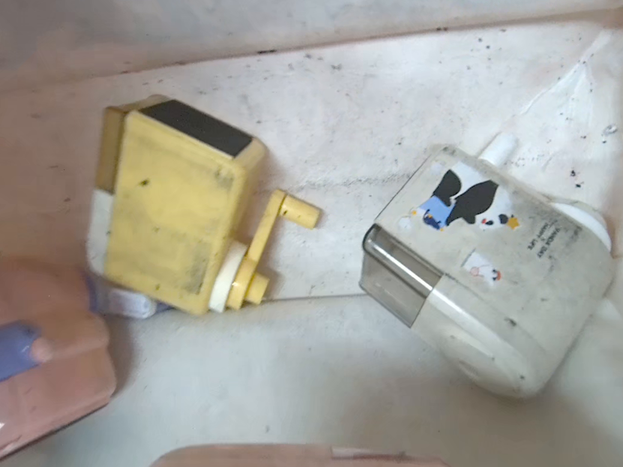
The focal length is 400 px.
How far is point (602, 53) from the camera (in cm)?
16.7
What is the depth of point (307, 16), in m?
0.16
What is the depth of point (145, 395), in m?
0.21
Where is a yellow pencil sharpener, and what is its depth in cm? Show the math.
Pixel: (179, 164)
Endpoints: (149, 296), (230, 125)
Size in the image = sqrt((230 - 149)**2 + (296 - 125)**2) = 189 px
True size ~ 8.3 cm
Depth = focal length * true size / size in the image = 400 * 8.3 / 189 = 17.6 cm
